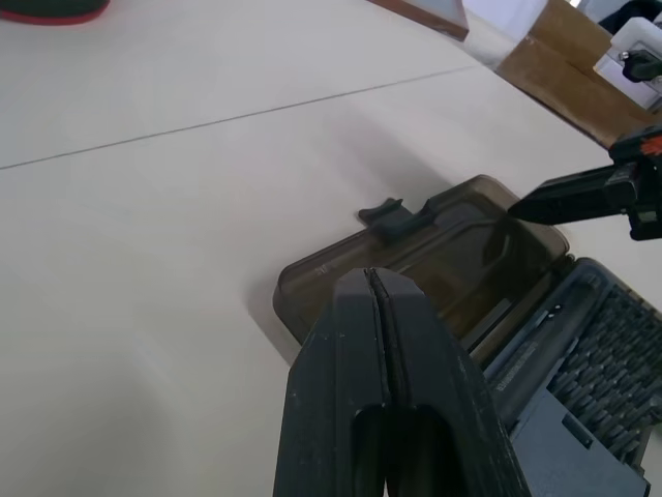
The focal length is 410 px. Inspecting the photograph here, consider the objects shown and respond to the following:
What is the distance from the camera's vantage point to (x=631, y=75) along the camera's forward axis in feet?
0.616

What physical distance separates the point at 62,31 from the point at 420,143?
27.3 centimetres

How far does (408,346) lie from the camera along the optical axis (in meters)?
0.064

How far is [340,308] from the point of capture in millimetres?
73

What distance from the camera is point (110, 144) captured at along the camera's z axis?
22.3cm

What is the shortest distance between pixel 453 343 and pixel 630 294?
0.258 meters

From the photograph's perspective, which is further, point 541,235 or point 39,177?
point 541,235

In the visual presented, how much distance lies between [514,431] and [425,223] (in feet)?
0.417

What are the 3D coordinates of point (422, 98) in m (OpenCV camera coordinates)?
(0.088, -0.147, 0.396)

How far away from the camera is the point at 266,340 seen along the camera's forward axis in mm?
175

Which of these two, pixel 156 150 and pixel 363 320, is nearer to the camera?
pixel 363 320

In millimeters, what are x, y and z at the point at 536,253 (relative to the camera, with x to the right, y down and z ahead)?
(136, 2, 272)

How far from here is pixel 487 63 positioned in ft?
1.828

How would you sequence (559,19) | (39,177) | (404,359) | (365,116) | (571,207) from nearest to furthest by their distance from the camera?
(404,359), (39,177), (571,207), (365,116), (559,19)

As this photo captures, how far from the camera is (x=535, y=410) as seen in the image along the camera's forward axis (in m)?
0.185

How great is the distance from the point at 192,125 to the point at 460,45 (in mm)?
464

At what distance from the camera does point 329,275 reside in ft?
0.662

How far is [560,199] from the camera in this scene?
0.253m

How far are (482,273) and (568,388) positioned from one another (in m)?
0.074

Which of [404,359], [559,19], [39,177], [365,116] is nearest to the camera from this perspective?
[404,359]

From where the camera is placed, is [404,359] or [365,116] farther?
[365,116]

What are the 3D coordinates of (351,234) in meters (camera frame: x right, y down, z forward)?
(0.011, -0.009, 0.235)

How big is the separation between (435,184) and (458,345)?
0.245 metres
